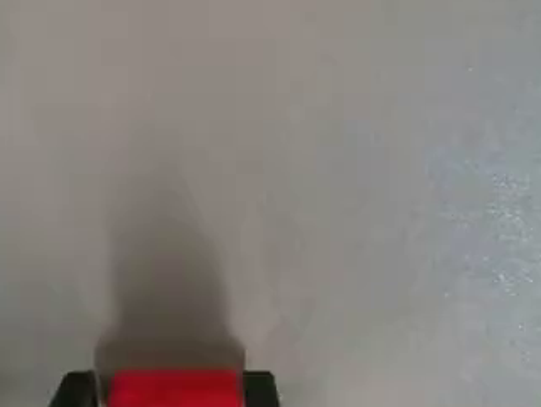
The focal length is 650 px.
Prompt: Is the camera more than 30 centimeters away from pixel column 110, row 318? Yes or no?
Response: no

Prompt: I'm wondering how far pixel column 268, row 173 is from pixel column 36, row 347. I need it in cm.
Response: Taking depth into account, pixel column 36, row 347 and pixel column 268, row 173 are 7.4 centimeters apart.

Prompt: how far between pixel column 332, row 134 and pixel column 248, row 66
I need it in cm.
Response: The real-world distance between pixel column 332, row 134 and pixel column 248, row 66 is approximately 2.7 centimeters.

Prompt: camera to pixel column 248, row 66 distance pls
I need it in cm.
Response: The distance from the camera to pixel column 248, row 66 comes out to 15.9 centimeters.

